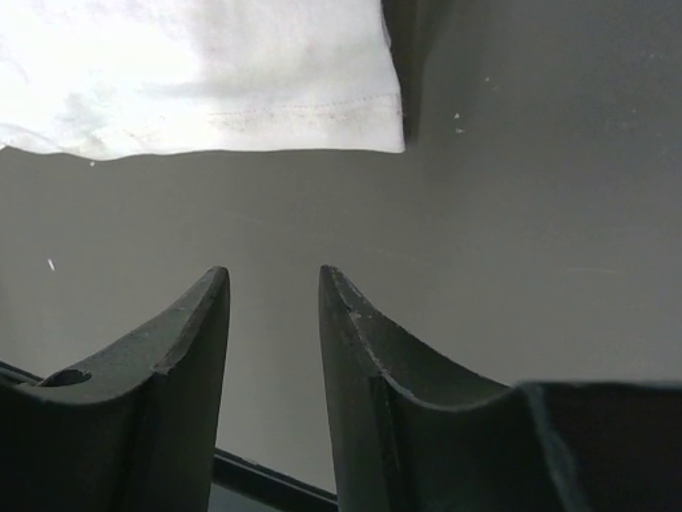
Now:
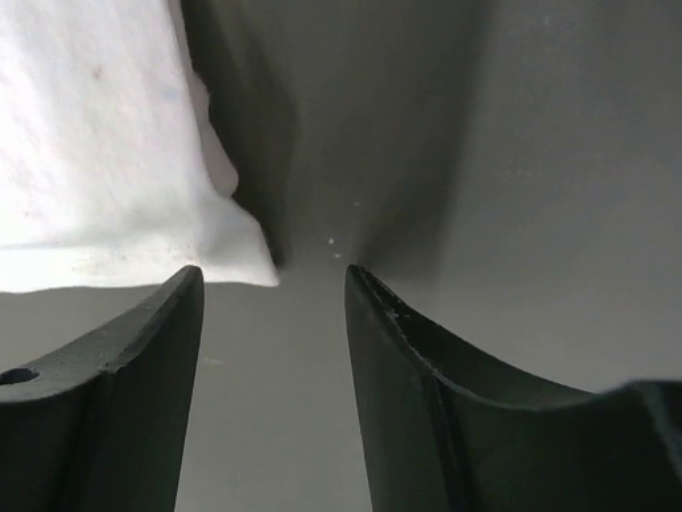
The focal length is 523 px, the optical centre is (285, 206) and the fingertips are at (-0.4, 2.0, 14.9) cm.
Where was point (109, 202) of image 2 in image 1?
[288, 39]
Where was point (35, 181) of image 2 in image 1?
[228, 21]
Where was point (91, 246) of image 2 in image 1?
[249, 97]
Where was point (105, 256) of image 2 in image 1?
[257, 111]
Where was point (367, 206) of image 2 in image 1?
[495, 83]
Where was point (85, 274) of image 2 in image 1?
[233, 132]
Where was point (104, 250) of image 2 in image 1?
[258, 104]
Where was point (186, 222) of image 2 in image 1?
[342, 75]
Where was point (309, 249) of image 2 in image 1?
[435, 122]
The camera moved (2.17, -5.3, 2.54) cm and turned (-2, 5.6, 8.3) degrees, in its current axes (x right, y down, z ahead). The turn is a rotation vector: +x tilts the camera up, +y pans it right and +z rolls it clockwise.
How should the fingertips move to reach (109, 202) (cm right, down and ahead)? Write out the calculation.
Same point in image 1: (288, 39)
Lens distortion: small
Without the rotation = (288, 39) rotated by (2, -5.6, -8.3) degrees = (211, 23)
Shift in y = 23 - 202 = -179 px
Pixels from centre = 23 - 206 = -183 px
Depth = (focal length × move down - pixels from centre × move ahead) / shift = (523 × (-5.3) - (-183) × 2.54) / (-179) = (-2771.9 - (-464.82)) / (-179) = -2307.08 / (-179) = 12.9 cm
Right of the camera = (x - centre x) × depth / focal length = (109 - 285) × 12.9 / 523 = -4.3 cm
Down from the camera = (y - centre y) × depth / focal length = (202 - 206) × 12.9 / 523 = -0.1 cm
Offset = (right, down, depth) - fingertips = (-4.3, -0.1, 12.9) - (-0.4, 2.0, 14.9) = (-3.9, -2.1, -2.0) cm
Would the fingertips close on that exact spot? no
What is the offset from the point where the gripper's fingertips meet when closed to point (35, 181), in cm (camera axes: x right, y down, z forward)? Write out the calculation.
Same point in image 1: (228, 21)
Lens distortion: small
Without the rotation = (228, 21) rotated by (2, -5.6, -8.3) degrees = (146, 11)
Shift in y = 11 - 181 = -170 px
Pixels from centre = 11 - 206 = -195 px
Depth = (focal length × move down - pixels from centre × move ahead) / shift = (523 × (-5.3) - (-195) × 2.54) / (-170) = (-2771.9 - (-495.3)) / (-170) = -2276.6 / (-170) = 13.4 cm
Right of the camera = (x - centre x) × depth / focal length = (35 - 285) × 13.4 / 523 = -6.4 cm
Down from the camera = (y - centre y) × depth / focal length = (181 - 206) × 13.4 / 523 = -0.6 cm
Offset = (right, down, depth) - fingertips = (-6.4, -0.6, 13.4) - (-0.4, 2.0, 14.9) = (-6.0, -2.6, -1.5) cm
Would the fingertips close on that exact spot? no
